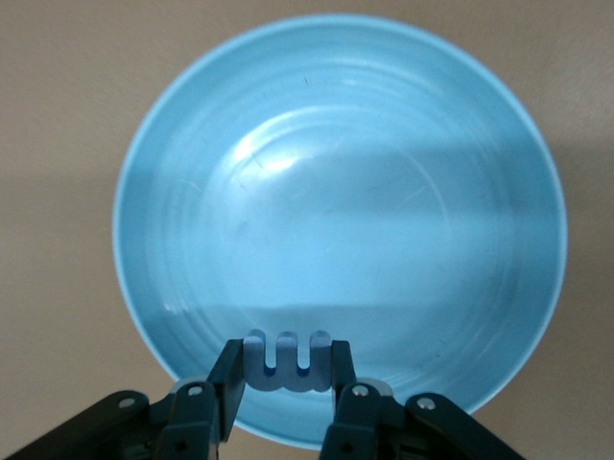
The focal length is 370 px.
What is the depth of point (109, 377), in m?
0.22
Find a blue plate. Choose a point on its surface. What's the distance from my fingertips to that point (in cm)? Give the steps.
Where the fingertips would meet: pixel (286, 374), depth ~ 16.4 cm
Blue plate: pixel (193, 144), depth ~ 17.6 cm
Forward = object depth - fingertip depth = 17.6 - 16.4 = 1.2 cm
Right of the fingertips ~ -4.5 cm
Down from the fingertips ~ -10.5 cm
Distance = sqrt(forward**2 + right**2 + down**2) = sqrt(1.2**2 + (-4.5)**2 + (-10.5)**2) = 11.5 cm
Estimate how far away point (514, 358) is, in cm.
16.5
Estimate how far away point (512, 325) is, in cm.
16.7
